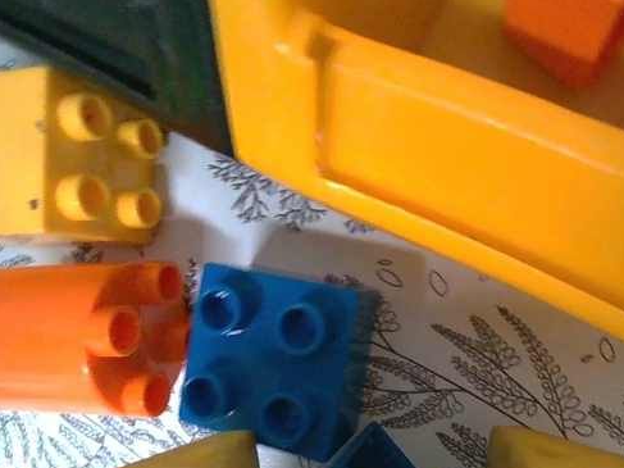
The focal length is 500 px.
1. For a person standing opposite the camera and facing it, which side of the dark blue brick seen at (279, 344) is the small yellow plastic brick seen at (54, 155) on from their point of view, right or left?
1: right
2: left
1
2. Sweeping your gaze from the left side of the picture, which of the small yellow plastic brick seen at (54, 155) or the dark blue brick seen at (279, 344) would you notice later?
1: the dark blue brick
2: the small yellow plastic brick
1
